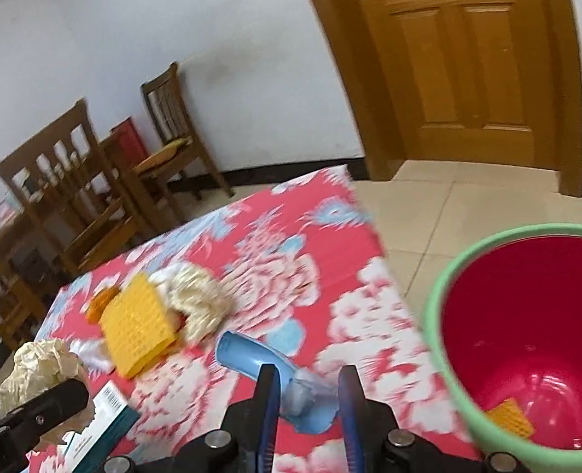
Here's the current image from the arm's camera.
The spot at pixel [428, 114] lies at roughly 1.43 metres from the camera.
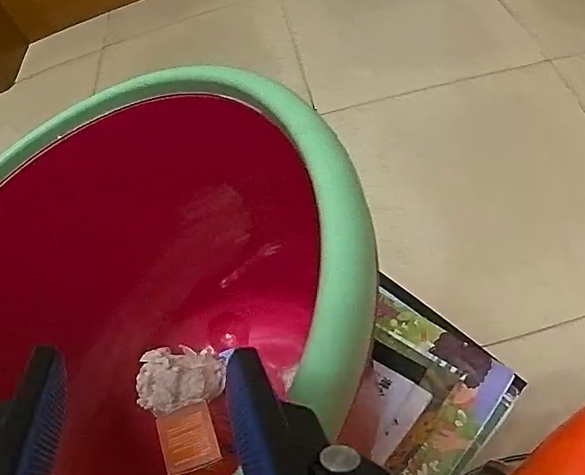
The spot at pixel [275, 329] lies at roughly 0.41 metres from the camera.
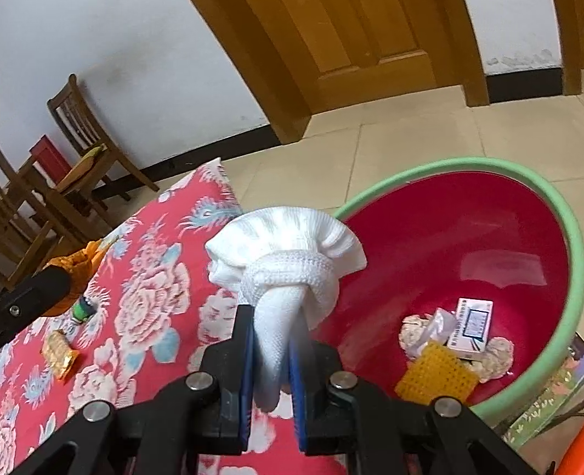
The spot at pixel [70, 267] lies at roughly 0.15 metres from the camera.
